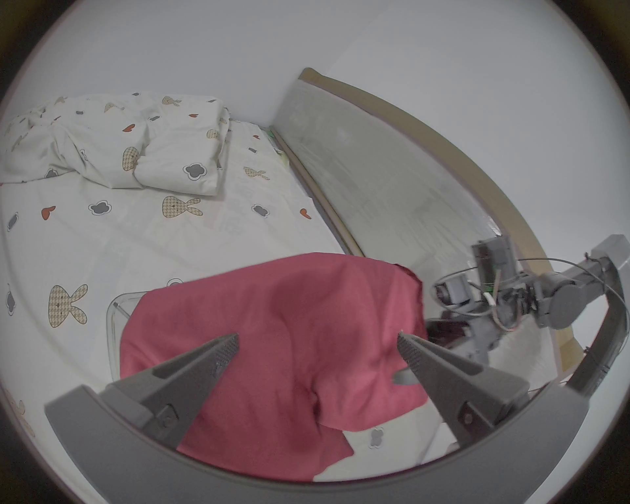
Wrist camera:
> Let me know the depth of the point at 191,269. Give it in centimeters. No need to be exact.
about 23cm
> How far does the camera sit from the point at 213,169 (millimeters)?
about 312mm
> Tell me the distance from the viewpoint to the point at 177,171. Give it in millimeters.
about 253mm
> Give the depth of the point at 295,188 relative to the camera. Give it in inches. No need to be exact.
about 22in
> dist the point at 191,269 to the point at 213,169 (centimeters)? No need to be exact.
about 23cm
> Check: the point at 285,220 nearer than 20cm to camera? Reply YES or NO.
NO
